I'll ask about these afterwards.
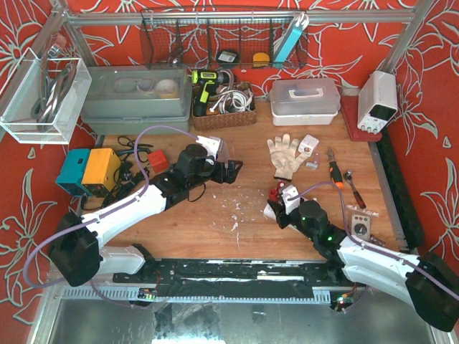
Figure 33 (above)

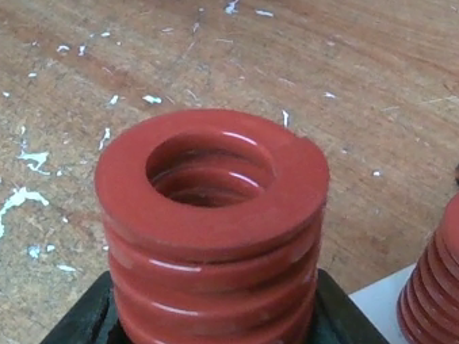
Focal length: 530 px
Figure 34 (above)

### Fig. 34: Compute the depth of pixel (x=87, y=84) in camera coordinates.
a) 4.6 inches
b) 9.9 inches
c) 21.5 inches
b) 9.9 inches

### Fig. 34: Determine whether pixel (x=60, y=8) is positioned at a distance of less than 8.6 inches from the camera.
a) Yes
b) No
b) No

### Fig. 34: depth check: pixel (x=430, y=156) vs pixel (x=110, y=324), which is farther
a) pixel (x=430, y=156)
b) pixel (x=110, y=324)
a) pixel (x=430, y=156)

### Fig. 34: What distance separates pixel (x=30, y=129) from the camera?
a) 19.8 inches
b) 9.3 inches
b) 9.3 inches

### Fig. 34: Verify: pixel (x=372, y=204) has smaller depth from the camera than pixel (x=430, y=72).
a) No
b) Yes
b) Yes

